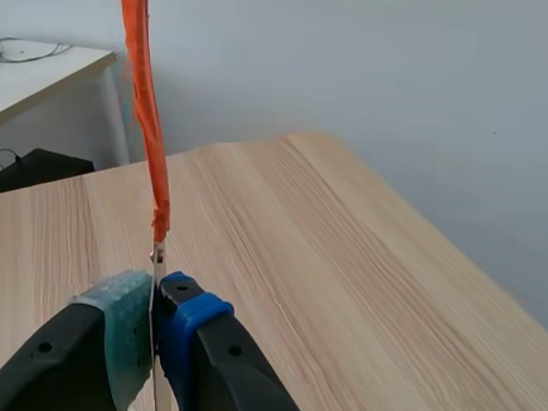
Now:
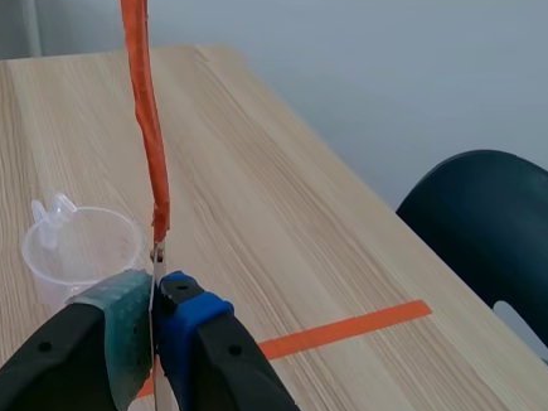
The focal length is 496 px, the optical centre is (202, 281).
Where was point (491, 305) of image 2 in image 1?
out of view
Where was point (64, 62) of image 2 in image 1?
[143, 169]
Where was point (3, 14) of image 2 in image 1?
[85, 103]
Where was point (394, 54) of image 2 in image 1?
[532, 110]
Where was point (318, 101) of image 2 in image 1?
[433, 168]
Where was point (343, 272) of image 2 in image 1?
out of view
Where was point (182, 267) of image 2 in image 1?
out of view
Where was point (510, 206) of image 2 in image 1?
out of view
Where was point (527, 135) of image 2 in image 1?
out of view
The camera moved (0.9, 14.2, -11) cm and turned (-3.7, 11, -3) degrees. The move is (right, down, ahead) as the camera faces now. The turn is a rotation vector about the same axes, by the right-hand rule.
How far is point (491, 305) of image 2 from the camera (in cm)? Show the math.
Match in image 1: out of view, so can't triangulate
Estimated depth ≈ 59.0 cm
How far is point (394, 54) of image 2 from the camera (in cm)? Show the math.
Match in image 1: (532, 110)
Lens distortion: too large to triangulate
Estimated depth ≈ 95.4 cm
